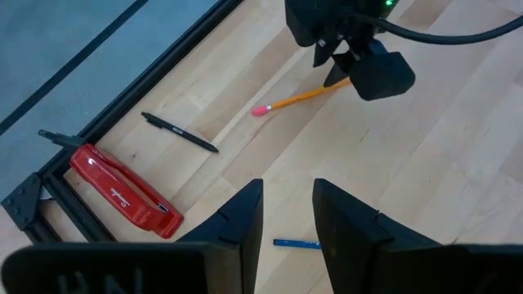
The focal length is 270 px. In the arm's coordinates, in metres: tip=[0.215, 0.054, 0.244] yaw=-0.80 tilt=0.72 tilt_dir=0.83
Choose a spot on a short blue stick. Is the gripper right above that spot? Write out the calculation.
Short blue stick: pixel (296, 243)
Going straight down, the gripper lands at: (284, 233)
Gap right in the picture ≈ 0.015 m
Gap up in the picture ≈ -0.013 m
Picture right, in the arm's axes = (cos(yaw), sin(yaw)) = (cos(-0.80), sin(-0.80)) = (0.697, -0.717)
Picture up, in the arm's axes = (-sin(yaw), cos(yaw)) = (0.717, 0.697)
Move = gap right × picture right + gap up × picture up = 0.015 × (0.697, -0.717) + (-0.013) × (0.717, 0.697) = (0.001, -0.020) m
New position = tip + move = (0.215, 0.054) + (0.001, -0.020) = (0.216, 0.034) m
Length of the move = √(0.001² + (-0.020)²) = 0.02002 m
Lined up (within 0.02 m)? 0.02002 ≥ 0.02, so no
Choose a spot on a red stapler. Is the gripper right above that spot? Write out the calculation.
Red stapler: pixel (122, 192)
Going straight down, the gripper lands at: (284, 233)
Gap right in the picture ≈ -0.202 m
Gap up in the picture ≈ 0.048 m
Picture right, in the arm's axes = (cos(yaw), sin(yaw)) = (cos(-0.80), sin(-0.80)) = (0.697, -0.717)
Picture up, in the arm's axes = (-sin(yaw), cos(yaw)) = (0.717, 0.697)
Move = gap right × picture right + gap up × picture up = -0.202 × (0.697, -0.717) + 0.048 × (0.717, 0.697) = (-0.106, 0.178) m
New position = tip + move = (0.215, 0.054) + (-0.106, 0.178) = (0.109, 0.232) m
Length of the move = √((-0.106)² + 0.178²) = 0.207 m
Lined up (within 0.02 m)? 0.207 ≥ 0.02, so no
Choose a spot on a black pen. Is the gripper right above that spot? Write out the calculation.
Black pen: pixel (181, 133)
Going straight down, the gripper lands at: (284, 233)
Gap right in the picture ≈ -0.154 m
Gap up in the picture ≈ 0.148 m
Picture right, in the arm's axes = (cos(yaw), sin(yaw)) = (cos(-0.80), sin(-0.80)) = (0.697, -0.717)
Picture up, in the arm's axes = (-sin(yaw), cos(yaw)) = (0.717, 0.697)
Move = gap right × picture right + gap up × picture up = -0.154 × (0.697, -0.717) + 0.148 × (0.717, 0.697) = (-0.001, 0.214) m
New position = tip + move = (0.215, 0.054) + (-0.001, 0.214) = (0.214, 0.268) m
Length of the move = √((-0.001)² + 0.214²) = 0.214 m
Lined up (within 0.02 m)? 0.214 ≥ 0.02, so no
